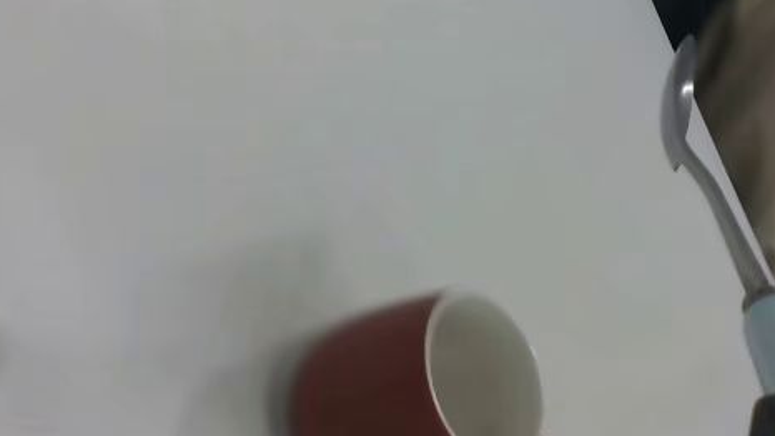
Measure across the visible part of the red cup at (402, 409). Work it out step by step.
True span ≈ 10.7 cm
Endpoints: (294, 429), (539, 385)
Apparent span = √((539 − 294)² + (429 − 385)²) = 249 px
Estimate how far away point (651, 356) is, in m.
0.723
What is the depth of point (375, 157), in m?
0.563
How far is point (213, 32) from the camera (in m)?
0.499
